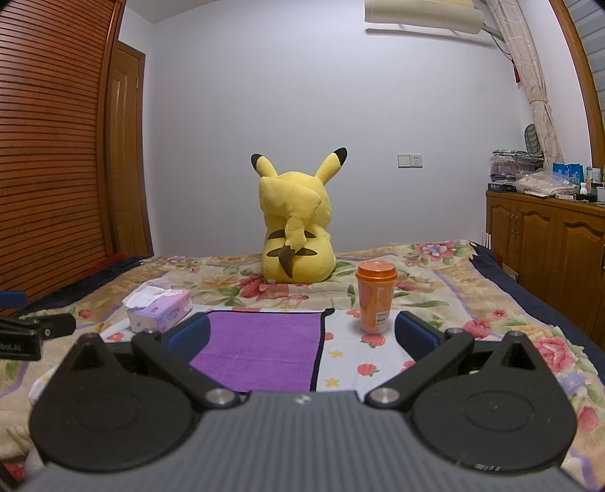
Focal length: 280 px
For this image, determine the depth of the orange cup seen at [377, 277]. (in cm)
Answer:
51 centimeters or so.
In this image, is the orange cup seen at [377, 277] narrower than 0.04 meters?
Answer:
no
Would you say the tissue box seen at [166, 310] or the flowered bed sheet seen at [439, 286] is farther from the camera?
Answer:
The flowered bed sheet sits farther back.
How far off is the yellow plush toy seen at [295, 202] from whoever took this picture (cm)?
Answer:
About 83 centimeters.
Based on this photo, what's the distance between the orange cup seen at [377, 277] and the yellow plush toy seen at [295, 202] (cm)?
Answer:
Looks like 41 centimeters.
